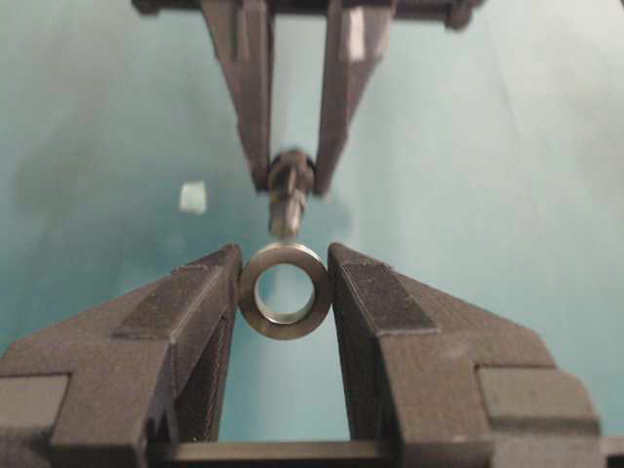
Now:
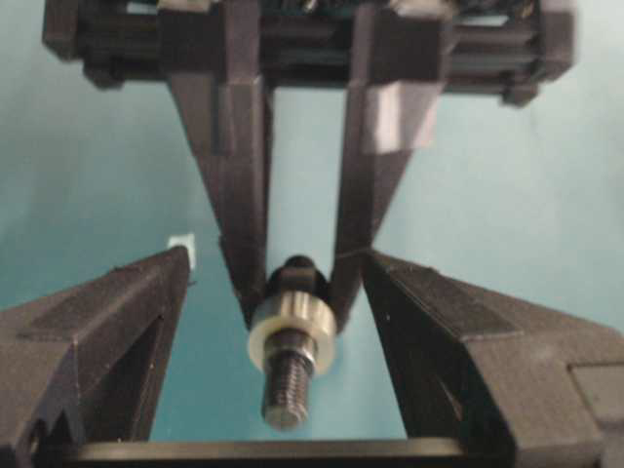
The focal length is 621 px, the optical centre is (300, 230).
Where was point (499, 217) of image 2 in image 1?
[467, 170]
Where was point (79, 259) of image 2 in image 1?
[102, 196]
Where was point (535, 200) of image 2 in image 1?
[499, 157]
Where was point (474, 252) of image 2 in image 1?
[445, 197]
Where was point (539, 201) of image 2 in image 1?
[502, 158]
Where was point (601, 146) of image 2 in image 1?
[557, 115]
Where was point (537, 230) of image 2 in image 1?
[501, 181]
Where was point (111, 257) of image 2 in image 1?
[129, 195]
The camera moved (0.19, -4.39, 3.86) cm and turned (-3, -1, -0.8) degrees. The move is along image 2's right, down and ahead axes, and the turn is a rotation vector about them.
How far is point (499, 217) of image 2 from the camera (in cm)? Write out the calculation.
In image 1: (467, 170)
Lens distortion: small
With the camera's turn undone = (467, 170) rotated by (3, 1, 0.8) degrees = (481, 139)
Disparity in y = 139 − 217 = -78 px
Pixels from centre = 139 − 230 = -91 px
Depth = (focal length × move down − pixels from centre × move ahead) / disparity = (621 × (-4.39) − (-91) × 3.86) / (-78) = (-2726.19 − (-351.26)) / (-78) = -2374.93 / (-78) = 30.4 cm
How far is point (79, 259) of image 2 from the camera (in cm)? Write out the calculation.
In image 1: (102, 196)
Lens distortion: small
With the camera's turn undone = (102, 196) rotated by (3, 1, 0.8) degrees = (114, 161)
Disparity in y = 161 − 259 = -98 px
Pixels from centre = 161 − 230 = -69 px
Depth = (focal length × move down − pixels from centre × move ahead) / disparity = (621 × (-4.39) − (-69) × 3.86) / (-98) = (-2726.19 − (-266.34)) / (-98) = -2459.85 / (-98) = 25.1 cm
